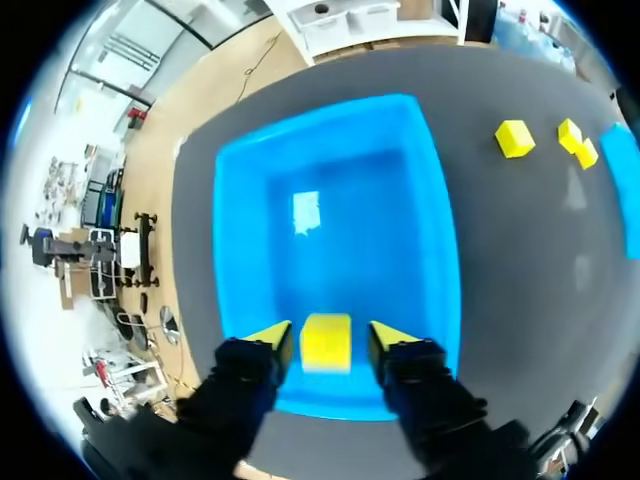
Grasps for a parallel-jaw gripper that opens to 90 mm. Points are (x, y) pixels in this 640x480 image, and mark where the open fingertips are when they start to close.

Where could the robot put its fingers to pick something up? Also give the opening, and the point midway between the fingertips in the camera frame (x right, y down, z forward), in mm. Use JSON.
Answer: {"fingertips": [[294, 326], [378, 348]], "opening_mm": 64, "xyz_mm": [3, 67, 141]}

